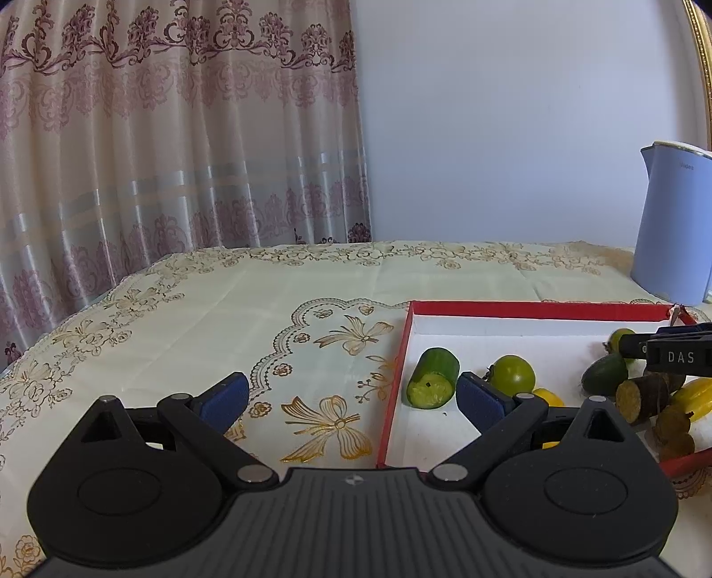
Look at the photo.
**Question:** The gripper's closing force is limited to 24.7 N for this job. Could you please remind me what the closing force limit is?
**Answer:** 24.7 N

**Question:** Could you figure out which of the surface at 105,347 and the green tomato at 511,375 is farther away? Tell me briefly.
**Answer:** Looks like the surface at 105,347.

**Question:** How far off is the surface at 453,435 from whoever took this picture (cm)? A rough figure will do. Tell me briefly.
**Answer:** 20 cm from the camera.

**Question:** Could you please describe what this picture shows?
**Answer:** A black robotic gripper is in front of a table with a floral cloth, a red-rimmed tray of green and yellow produce and a blue pitcher, with a curtain and a plain wall behind.

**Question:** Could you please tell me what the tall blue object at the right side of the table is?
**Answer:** A pitcher

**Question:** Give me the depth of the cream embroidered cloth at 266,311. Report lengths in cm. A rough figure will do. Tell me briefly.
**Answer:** Roughly 39 cm.

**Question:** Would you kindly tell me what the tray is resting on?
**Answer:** The tray is on the cloth-covered table.

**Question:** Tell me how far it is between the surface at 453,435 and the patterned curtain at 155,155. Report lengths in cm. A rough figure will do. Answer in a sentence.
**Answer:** They're about 85 cm apart.

